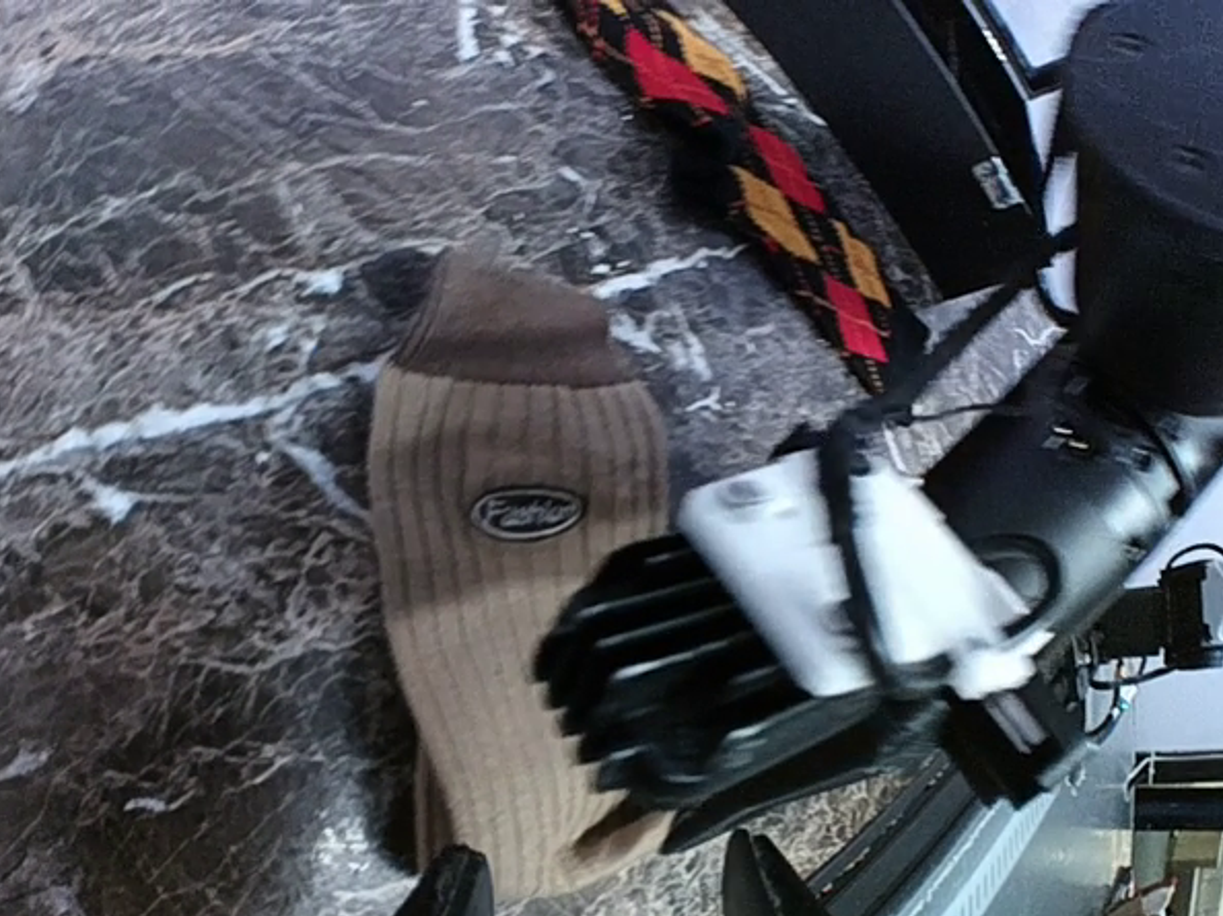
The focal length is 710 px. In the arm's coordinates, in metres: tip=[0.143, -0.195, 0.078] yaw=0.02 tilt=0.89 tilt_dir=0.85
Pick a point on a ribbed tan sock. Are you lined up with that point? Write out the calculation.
Ribbed tan sock: at (493, 680)
Spot straight below the gripper: (411, 788)
Error right in the image ≈ 0.012 m
Error up in the image ≈ 0.025 m
Image right, in the arm's axes = (cos(yaw), sin(yaw)) = (cos(0.02), sin(0.02)) = (1.000, 0.020)
Image up, in the arm's axes = (-sin(yaw), cos(yaw)) = (-0.020, 1.000)
Move = error right × image right + error up × image up = 0.012 × (1.000, 0.020) + 0.025 × (-0.020, 1.000) = (0.011, 0.025) m
New position = tip + move = (0.143, -0.195) + (0.011, 0.025) = (0.154, -0.170) m
Length of the move = √(0.011² + 0.025²) = 0.027 m
Lined up (within 0.02 m)? 0.027 ≥ 0.02, so no
